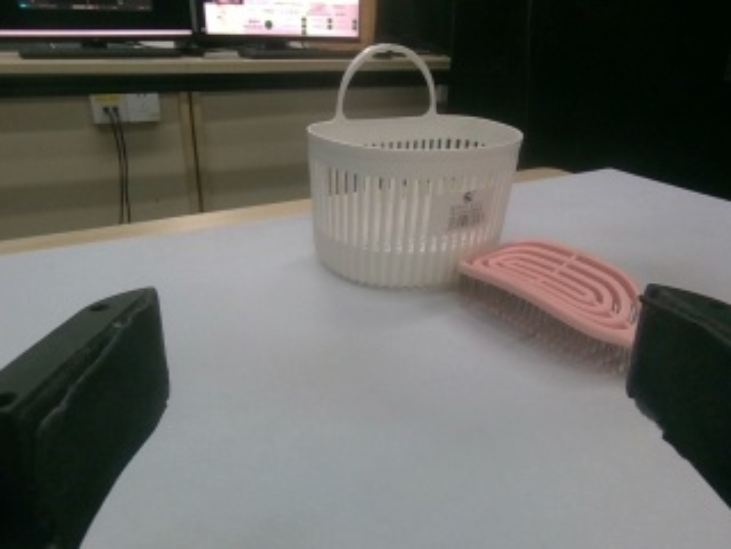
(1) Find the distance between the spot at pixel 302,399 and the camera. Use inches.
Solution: About 9.9 in.
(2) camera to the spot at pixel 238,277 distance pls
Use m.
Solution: About 0.364 m.
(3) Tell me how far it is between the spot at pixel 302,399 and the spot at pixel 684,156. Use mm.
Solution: About 911 mm.
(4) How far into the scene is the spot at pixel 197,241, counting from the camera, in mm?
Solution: About 416 mm.
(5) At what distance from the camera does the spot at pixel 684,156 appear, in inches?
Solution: About 35.0 in.
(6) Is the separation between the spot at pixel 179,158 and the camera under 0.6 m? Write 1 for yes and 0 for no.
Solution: 0
